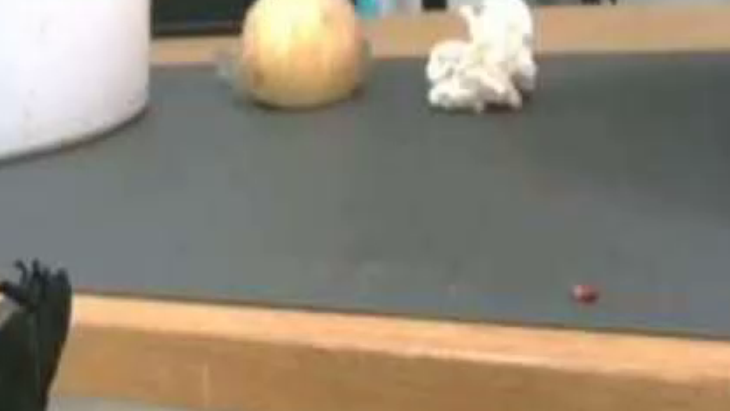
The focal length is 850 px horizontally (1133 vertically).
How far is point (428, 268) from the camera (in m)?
0.307
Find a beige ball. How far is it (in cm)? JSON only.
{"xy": [304, 56], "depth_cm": 51.5}
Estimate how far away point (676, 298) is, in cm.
26.9
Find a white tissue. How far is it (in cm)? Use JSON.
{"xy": [474, 74], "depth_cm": 48.9}
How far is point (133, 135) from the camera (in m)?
0.508
